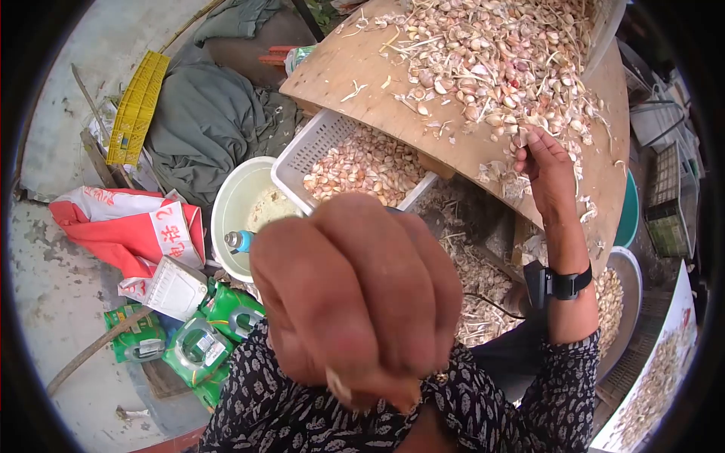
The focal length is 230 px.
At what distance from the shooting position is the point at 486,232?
2.353ft

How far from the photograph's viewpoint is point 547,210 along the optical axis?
9.00 inches

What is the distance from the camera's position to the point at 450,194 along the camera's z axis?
0.78 metres

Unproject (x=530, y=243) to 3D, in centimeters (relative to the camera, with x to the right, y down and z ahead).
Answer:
(40.8, 3.0, 45.6)

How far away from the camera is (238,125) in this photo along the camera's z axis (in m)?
0.89

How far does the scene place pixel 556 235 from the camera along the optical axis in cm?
22.1

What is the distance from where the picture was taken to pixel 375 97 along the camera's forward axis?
434 millimetres

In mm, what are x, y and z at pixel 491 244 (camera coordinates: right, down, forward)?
(347, 36, 557)

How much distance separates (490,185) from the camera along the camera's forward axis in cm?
35.6

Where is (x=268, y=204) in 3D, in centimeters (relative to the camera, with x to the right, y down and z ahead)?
(-44.4, -12.4, 102.0)

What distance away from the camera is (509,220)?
535 millimetres

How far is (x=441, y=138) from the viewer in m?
0.39

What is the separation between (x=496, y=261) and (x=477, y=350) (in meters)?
0.42

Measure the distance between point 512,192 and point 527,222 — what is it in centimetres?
19.1
